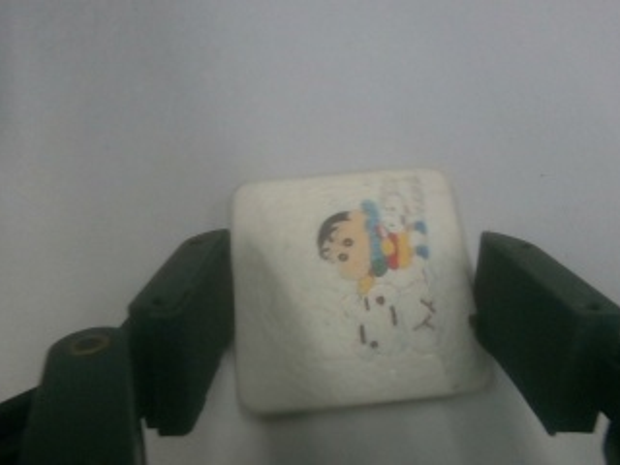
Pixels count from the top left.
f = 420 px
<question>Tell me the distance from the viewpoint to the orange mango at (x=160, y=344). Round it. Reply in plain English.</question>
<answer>I don't see the orange mango anywhere in the frame.</answer>
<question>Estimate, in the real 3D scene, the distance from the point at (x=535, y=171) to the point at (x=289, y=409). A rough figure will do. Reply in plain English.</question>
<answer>The actual distance between the point at (x=535, y=171) and the point at (x=289, y=409) is close to 92 millimeters.</answer>
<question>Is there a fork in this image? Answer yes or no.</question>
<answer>no</answer>
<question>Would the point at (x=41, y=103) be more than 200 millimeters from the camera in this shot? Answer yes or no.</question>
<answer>no</answer>
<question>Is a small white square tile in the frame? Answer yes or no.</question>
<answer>yes</answer>
